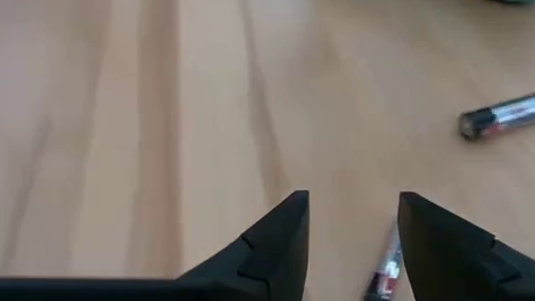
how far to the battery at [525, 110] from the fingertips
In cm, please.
12.6
